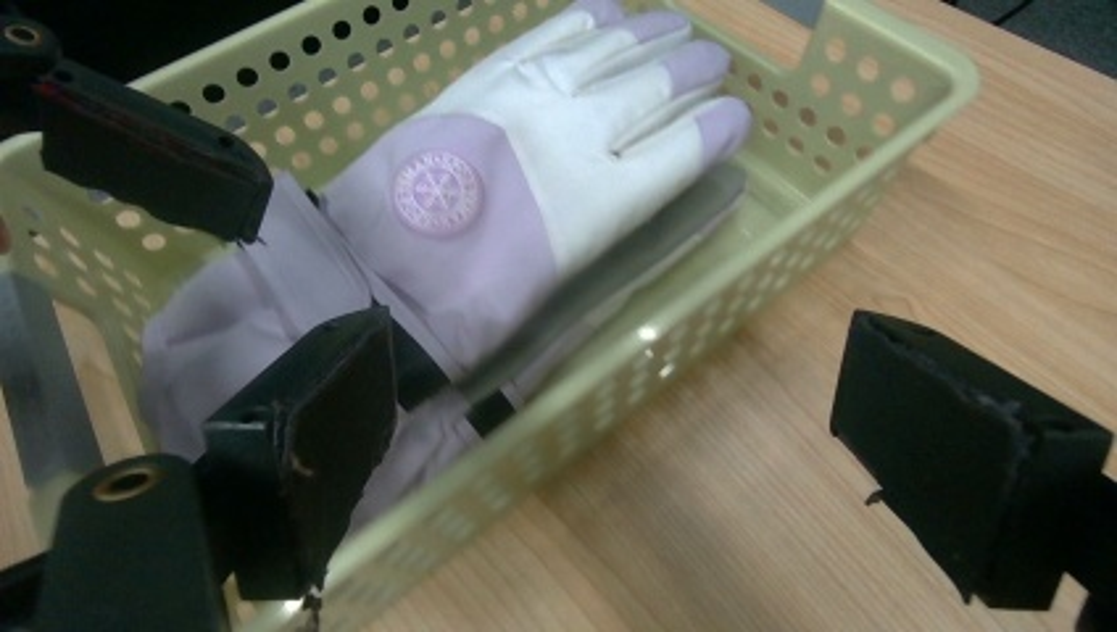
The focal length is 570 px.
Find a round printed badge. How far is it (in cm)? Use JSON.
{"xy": [435, 177], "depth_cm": 18.6}
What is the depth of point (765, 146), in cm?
25.9
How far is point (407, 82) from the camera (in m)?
0.286
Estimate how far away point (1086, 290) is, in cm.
23.1
